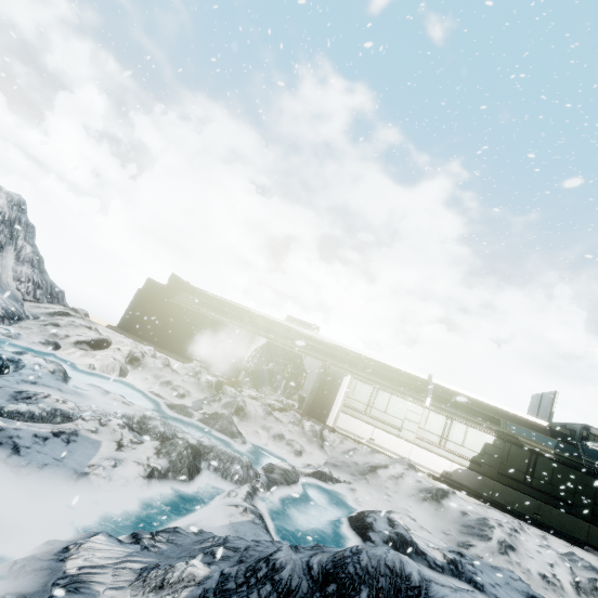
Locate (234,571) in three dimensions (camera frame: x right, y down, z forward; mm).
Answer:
(-554, 2369, 3028)

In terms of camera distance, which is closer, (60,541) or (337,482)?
(60,541)

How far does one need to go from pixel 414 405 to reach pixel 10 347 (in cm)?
1603

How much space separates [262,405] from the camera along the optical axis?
14.5m

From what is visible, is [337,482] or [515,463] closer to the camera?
[337,482]

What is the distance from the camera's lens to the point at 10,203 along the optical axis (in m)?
19.0

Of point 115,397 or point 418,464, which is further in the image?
point 418,464

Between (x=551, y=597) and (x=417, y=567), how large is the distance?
361 inches

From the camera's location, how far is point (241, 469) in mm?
7725

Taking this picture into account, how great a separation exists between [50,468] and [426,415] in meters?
15.0

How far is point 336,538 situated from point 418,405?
10277 mm

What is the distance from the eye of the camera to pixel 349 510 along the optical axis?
9573mm

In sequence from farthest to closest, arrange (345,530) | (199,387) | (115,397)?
1. (199,387)
2. (115,397)
3. (345,530)

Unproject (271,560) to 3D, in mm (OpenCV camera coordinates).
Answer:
(-231, 2243, 2974)

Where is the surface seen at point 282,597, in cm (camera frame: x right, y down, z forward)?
(-13, 234, 271)

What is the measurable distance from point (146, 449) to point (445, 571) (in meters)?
6.78

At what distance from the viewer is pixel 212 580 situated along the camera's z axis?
295 centimetres

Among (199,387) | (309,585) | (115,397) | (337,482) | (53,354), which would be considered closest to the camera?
(309,585)

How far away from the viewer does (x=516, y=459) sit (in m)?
14.8

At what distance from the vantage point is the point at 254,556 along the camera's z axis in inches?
135

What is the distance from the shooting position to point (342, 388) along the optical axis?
1755cm

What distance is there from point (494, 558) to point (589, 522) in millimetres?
7964

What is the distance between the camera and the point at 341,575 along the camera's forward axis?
110 inches
